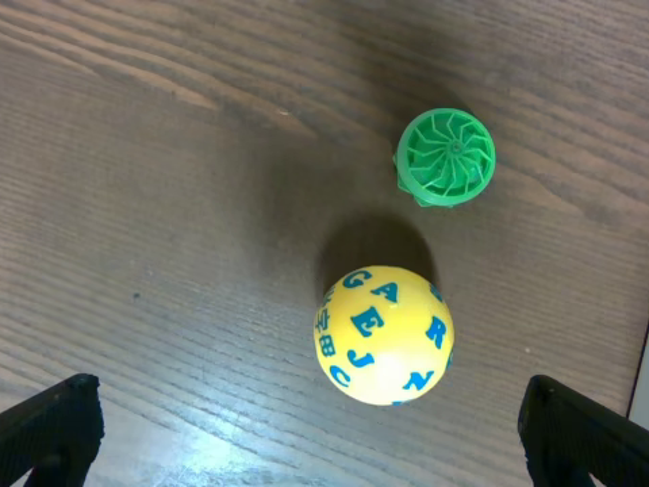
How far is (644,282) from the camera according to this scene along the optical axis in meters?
0.26

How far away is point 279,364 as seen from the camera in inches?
9.58

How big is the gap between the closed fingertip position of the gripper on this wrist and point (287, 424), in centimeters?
16.0

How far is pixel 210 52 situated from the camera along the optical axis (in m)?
0.26

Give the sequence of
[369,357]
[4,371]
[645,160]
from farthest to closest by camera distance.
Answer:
[645,160]
[4,371]
[369,357]

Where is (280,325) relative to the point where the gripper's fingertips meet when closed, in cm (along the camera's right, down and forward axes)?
(-2.0, 1.2, 15.0)

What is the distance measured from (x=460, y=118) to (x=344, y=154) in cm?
6.6

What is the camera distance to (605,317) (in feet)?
0.84

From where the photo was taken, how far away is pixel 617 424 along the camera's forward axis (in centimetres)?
7.4

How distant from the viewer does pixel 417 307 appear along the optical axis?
19.0 centimetres

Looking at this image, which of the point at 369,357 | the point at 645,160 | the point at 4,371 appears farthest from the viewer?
the point at 645,160

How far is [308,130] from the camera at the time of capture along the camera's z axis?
25.6cm

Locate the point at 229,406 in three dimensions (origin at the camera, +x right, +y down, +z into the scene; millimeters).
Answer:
(-53, 90, 240)

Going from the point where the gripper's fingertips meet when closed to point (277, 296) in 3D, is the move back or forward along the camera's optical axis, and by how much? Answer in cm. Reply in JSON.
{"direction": "forward", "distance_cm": 15.2}

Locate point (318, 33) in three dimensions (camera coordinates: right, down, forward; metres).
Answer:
(-0.004, -0.126, 0.262)

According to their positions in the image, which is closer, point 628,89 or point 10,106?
point 10,106

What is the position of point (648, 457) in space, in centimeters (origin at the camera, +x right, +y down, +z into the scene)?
(4.7, 3.1, 6.5)

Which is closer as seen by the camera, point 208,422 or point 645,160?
point 208,422

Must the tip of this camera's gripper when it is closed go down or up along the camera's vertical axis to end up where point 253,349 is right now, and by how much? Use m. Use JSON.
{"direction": "down", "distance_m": 0.025}

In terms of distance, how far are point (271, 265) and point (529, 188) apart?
0.513ft

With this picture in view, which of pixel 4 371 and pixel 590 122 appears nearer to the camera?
pixel 4 371

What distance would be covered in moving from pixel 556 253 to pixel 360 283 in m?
0.13

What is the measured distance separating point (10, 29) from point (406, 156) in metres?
0.25

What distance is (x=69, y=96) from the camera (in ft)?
0.82

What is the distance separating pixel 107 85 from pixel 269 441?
8.85 inches

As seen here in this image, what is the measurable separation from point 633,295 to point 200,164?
0.26 meters

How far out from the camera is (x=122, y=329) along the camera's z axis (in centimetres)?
24.0
